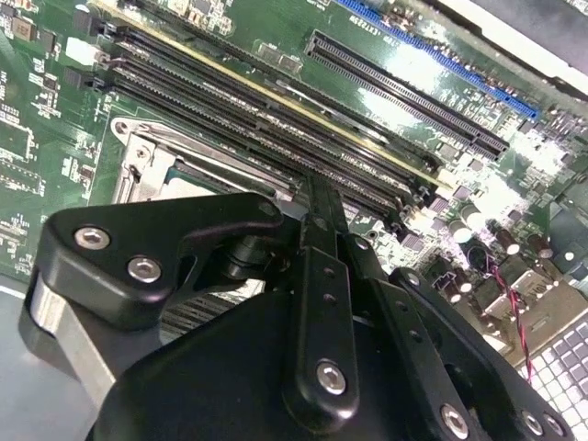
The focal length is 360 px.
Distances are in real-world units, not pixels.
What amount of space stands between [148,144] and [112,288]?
10.9cm

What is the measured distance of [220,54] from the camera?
0.413 feet

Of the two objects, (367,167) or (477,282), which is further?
(477,282)

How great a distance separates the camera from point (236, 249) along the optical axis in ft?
0.346

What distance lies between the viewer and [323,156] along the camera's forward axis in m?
0.158

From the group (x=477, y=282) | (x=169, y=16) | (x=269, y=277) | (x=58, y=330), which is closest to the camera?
(x=58, y=330)

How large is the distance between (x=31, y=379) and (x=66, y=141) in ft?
0.388

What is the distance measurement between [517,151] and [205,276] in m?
0.142

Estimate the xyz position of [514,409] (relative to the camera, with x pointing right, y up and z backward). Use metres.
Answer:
(0.048, -0.041, -0.078)

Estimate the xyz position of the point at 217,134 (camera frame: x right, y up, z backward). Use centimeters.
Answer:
(-3.3, 3.6, -15.7)

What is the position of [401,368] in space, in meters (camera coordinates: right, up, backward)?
(0.022, -0.031, -0.074)

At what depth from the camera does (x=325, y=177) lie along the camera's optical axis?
0.549ft

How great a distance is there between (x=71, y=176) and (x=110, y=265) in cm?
13.3

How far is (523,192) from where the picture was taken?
0.548 feet

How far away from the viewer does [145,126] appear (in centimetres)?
15.7

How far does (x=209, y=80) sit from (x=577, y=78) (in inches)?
4.67

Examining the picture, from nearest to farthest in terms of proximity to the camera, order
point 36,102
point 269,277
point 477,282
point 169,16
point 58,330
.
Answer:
point 58,330
point 269,277
point 169,16
point 36,102
point 477,282

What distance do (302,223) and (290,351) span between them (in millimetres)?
55

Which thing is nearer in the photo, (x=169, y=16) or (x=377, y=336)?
(x=377, y=336)

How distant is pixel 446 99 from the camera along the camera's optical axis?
14.8 centimetres

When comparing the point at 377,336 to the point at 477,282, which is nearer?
the point at 377,336

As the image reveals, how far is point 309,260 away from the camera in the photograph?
9.3 centimetres

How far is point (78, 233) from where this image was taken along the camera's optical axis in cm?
7.0
